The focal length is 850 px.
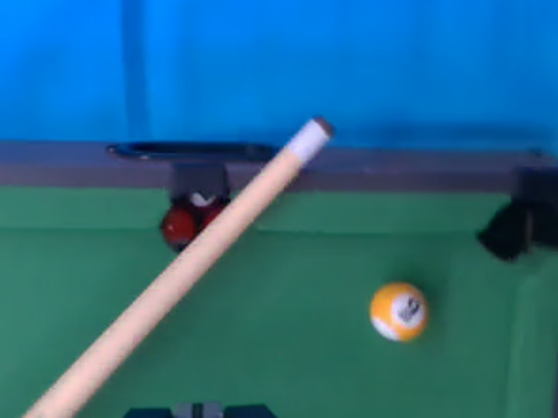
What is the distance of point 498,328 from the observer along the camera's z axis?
15.75 inches

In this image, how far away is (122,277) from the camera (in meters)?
0.367

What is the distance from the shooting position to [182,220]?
1.162 feet

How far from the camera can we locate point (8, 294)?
36.1 cm

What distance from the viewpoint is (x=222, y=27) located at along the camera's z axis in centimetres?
40.0

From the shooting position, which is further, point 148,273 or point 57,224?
point 148,273

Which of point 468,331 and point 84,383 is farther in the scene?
point 468,331

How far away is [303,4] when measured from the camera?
0.404 m

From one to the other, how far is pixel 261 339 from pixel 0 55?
17.7 centimetres

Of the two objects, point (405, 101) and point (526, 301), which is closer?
point (526, 301)

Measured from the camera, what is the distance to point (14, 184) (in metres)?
0.334

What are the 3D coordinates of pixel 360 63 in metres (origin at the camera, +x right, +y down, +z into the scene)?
(0.039, -0.070, 0.415)

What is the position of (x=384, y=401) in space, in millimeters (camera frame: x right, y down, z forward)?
(48, 88, 400)

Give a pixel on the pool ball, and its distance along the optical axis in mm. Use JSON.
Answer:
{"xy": [401, 311], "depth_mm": 379}

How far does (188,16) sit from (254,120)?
0.059 m

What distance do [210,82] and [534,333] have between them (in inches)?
7.40

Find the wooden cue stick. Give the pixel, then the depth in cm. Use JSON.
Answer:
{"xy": [169, 290], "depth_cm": 34.4}

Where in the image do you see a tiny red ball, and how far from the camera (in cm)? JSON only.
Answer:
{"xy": [182, 222], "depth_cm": 35.5}

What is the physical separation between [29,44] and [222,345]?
164mm

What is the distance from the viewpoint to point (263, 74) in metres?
0.409
